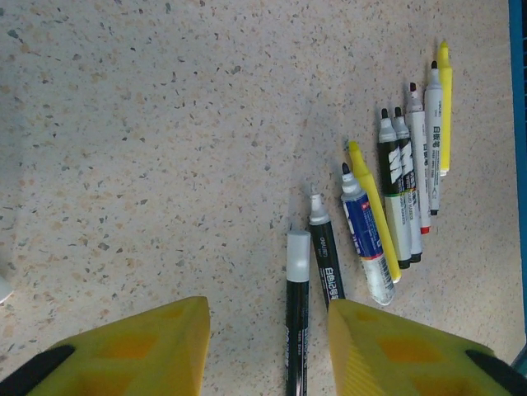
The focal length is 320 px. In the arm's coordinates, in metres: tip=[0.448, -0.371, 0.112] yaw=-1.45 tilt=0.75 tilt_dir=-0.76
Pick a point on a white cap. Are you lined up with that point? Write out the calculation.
White cap: pixel (299, 239)
Spot straight below the gripper: (165, 258)
Offset right in the image ≈ 0.080 m
Offset up in the image ≈ 0.005 m
Image right, in the arm's axes = (cos(yaw), sin(yaw)) = (cos(-1.45), sin(-1.45)) = (0.121, -0.993)
Image up, in the arm's axes = (-sin(yaw), cos(yaw)) = (0.993, 0.121)
Move = offset right × image right + offset up × image up = 0.080 × (0.121, -0.993) + 0.005 × (0.993, 0.121) = (0.015, -0.079) m
New position = tip + move = (0.448, -0.371) + (0.015, -0.079) = (0.463, -0.450) m
Distance to move = √(0.015² + (-0.079)²) = 0.080 m
Lined up (within 0.02 m)? 0.080 ≥ 0.02, so no
